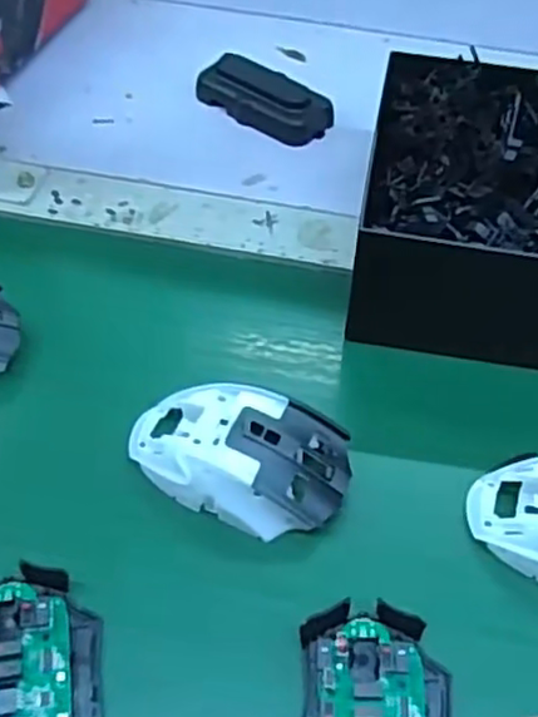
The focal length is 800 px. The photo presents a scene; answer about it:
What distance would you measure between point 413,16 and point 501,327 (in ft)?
1.956

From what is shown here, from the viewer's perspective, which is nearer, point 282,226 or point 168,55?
point 282,226

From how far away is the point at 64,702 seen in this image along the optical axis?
1.124 feet

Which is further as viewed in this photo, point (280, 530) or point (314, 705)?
point (280, 530)

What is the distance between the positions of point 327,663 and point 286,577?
51mm

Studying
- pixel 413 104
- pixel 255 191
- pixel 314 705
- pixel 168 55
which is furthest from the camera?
pixel 168 55

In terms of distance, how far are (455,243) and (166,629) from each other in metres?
0.248

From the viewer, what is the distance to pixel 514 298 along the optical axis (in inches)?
17.47

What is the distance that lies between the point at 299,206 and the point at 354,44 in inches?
8.60

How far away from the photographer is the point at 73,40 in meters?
0.672

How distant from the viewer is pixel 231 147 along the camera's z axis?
23.37 inches

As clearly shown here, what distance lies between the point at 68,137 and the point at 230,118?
4.75 inches

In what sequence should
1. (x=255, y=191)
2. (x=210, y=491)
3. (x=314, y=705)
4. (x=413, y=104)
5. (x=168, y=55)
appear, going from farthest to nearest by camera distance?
(x=168, y=55) → (x=255, y=191) → (x=413, y=104) → (x=210, y=491) → (x=314, y=705)

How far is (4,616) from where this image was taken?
357 mm

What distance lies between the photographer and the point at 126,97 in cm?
63.1

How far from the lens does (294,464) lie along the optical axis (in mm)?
394

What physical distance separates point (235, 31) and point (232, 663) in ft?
1.749

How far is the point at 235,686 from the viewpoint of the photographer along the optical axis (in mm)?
353

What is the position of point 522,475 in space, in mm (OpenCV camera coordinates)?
(128, 59, 397)

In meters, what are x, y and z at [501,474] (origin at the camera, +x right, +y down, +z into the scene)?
(0.120, 0.060, 0.405)

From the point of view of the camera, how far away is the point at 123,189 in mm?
559

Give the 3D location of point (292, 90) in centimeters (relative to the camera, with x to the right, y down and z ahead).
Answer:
(1.8, -20.2, 60.7)

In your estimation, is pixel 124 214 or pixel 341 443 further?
pixel 124 214
